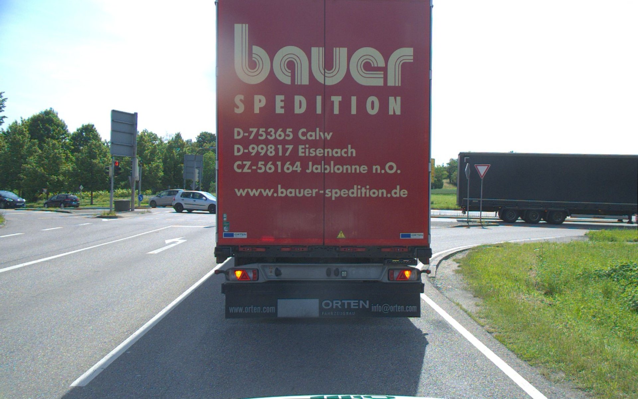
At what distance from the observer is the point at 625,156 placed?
1209 inches

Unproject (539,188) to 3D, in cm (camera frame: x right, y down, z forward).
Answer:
(1269, -45, 3169)

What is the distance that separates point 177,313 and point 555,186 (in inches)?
1147

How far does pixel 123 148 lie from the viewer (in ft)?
116

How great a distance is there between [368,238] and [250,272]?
149 centimetres

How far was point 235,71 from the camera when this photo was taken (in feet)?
20.5

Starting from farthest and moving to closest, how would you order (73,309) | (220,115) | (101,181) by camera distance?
(101,181) > (73,309) > (220,115)

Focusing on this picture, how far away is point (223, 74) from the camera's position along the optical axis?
6219 millimetres

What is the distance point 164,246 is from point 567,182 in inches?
974

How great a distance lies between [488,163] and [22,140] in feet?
227

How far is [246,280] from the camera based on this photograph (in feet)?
21.1

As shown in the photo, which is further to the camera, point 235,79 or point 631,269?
point 631,269

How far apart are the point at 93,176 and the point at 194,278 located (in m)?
68.0

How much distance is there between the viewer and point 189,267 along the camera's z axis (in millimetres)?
11135

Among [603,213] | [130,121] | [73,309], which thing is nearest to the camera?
[73,309]

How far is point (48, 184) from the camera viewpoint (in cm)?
7136

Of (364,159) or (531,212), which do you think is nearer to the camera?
(364,159)

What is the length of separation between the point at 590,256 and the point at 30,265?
1311cm

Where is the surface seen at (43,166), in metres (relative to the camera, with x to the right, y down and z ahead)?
(-37.60, -3.77, 71.96)

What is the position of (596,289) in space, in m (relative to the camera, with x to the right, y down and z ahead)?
(5.15, 1.68, 10.13)

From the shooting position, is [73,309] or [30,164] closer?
[73,309]

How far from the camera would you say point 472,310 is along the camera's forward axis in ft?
24.8

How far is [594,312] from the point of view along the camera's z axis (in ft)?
26.4
